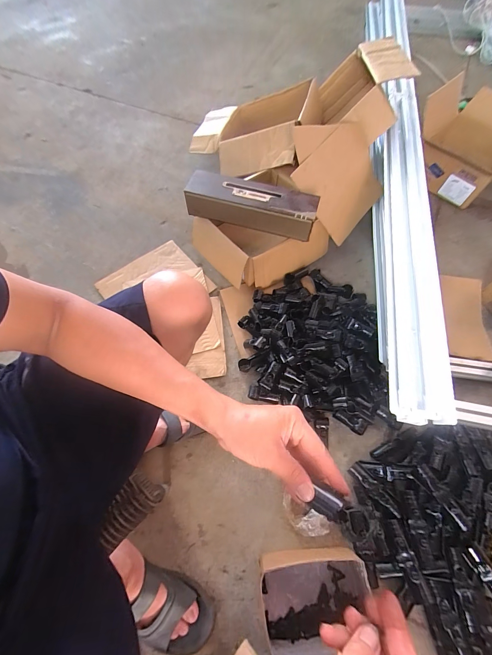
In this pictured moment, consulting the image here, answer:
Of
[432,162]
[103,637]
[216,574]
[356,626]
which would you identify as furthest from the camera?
[432,162]

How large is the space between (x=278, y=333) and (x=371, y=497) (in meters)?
0.44

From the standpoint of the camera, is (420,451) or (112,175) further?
(112,175)

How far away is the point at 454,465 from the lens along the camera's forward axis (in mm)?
664

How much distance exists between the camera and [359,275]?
0.95 metres

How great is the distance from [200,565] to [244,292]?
0.70 m

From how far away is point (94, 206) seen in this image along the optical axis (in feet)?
3.77

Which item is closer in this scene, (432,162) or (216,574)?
(216,574)

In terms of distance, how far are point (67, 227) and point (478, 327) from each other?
1.50 meters

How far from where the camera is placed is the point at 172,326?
0.40 metres

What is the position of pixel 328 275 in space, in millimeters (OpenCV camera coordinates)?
(285, -182, 965)

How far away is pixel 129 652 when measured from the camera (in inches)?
12.63

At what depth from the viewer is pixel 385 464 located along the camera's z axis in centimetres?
65.6

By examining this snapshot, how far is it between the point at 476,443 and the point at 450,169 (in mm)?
1034

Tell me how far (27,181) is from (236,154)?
3.228 feet

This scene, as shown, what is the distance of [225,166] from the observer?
118.6cm

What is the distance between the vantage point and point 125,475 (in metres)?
0.41

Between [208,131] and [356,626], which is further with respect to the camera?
[208,131]

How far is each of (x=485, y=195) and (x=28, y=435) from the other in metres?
1.72

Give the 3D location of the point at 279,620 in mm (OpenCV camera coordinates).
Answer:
(65, 577, 547)

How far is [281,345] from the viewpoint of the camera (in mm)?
755

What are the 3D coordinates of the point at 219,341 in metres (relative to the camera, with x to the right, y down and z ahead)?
(-0.078, 0.040, 0.826)

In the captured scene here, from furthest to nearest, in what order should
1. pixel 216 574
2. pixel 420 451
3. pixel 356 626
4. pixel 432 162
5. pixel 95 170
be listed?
pixel 95 170, pixel 432 162, pixel 420 451, pixel 216 574, pixel 356 626
